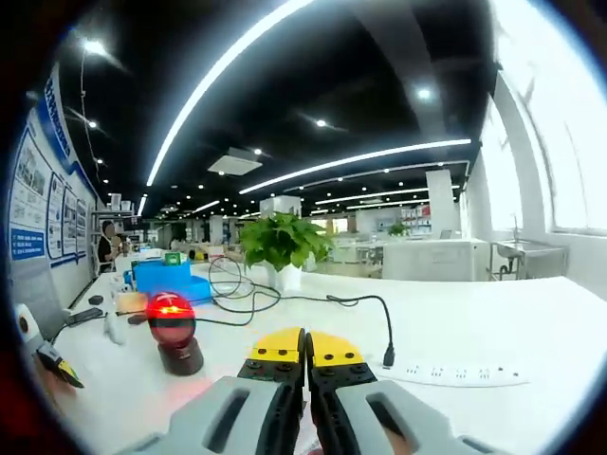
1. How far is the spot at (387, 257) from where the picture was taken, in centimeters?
95.1 centimeters.
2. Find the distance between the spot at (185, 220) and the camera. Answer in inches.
200.4 inches.
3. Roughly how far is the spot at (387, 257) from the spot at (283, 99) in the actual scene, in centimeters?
257.2 centimeters.
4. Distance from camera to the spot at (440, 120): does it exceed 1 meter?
Yes.
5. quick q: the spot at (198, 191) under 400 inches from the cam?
Yes.
